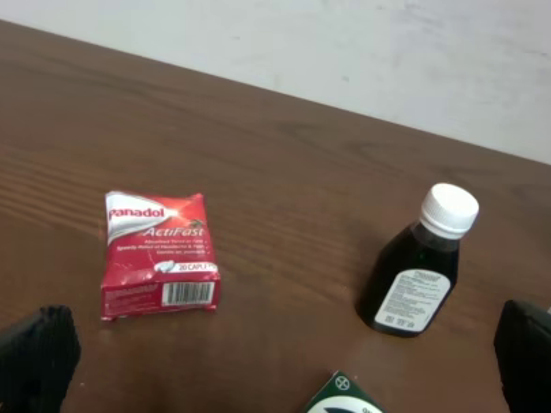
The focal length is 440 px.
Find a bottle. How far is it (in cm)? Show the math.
Pixel: (413, 277)
Opposite edges: (388, 244), (456, 278)
Size in the image = √((456 − 388)² + (278 − 244)²) = 76 px
Real size ≈ 4.6 cm
Depth = focal length × real size ÷ size in the image = 440 × 4.6 ÷ 76 = 26.6 cm
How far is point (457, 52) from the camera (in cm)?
55.2
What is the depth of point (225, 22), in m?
0.580
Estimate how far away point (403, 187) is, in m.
0.475
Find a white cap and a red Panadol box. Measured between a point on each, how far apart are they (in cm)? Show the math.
White cap: pixel (450, 207), depth ≈ 25.5 cm
Red Panadol box: pixel (161, 277), depth ≈ 26.5 cm
Difference across the image ≈ 17.5 cm
Depth difference = 26.5 − 25.5 = 1.0 cm
Total distance = √(difference across the image² + depth difference²) = √(17.5² + 1.0²) = 17.5 cm
